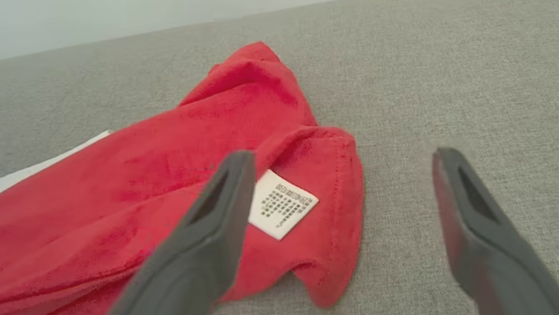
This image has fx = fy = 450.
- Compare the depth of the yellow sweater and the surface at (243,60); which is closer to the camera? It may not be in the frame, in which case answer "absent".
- absent
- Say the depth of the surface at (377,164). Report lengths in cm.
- 24.8 cm.
